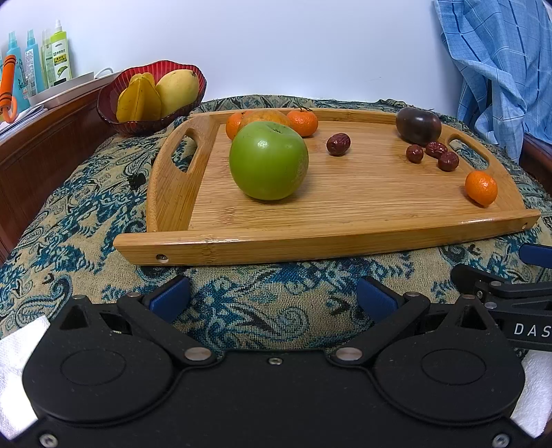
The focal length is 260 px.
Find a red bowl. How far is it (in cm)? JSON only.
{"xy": [108, 97], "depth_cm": 39.6}
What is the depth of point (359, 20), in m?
0.508
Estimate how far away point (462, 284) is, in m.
0.136
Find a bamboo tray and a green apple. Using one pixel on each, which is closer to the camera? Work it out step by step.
Bamboo tray: at (365, 201), depth: about 20.4 cm
Green apple: at (269, 154), depth: about 17.2 cm
Comparison: 17.2 < 20.4
Closer: green apple
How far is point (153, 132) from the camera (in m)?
0.394
